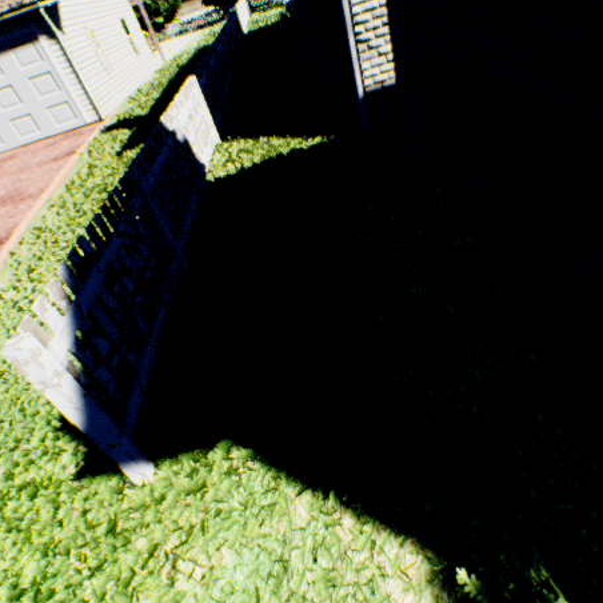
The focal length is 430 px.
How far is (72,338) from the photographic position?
9.28 feet

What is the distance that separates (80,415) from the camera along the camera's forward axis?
265 cm

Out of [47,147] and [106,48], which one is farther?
[106,48]

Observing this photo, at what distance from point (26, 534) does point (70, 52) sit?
16.5m

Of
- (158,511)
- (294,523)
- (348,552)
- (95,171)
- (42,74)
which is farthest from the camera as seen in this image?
(42,74)

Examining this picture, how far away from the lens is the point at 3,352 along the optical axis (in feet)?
7.65

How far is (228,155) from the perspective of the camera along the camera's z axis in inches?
346

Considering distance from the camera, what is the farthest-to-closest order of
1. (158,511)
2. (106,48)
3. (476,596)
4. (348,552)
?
(106,48), (158,511), (348,552), (476,596)

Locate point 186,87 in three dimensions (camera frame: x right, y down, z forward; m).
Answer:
(-2.09, -3.86, 8.31)

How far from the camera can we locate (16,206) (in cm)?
1084

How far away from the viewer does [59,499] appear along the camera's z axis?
11.4ft

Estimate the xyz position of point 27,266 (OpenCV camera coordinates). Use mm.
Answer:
(-4891, -577, 7953)

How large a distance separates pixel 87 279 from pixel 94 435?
116 cm

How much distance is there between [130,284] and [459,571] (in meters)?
3.34

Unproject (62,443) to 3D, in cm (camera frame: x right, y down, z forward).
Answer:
(-216, 131, 386)

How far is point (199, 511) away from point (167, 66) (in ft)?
89.4

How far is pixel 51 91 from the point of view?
52.1 feet

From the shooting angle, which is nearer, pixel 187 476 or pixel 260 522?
pixel 260 522

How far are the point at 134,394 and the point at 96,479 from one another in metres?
0.68

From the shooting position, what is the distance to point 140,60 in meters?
22.1

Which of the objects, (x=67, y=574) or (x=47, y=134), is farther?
(x=47, y=134)

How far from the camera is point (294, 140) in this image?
8.41m

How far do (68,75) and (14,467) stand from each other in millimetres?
15517
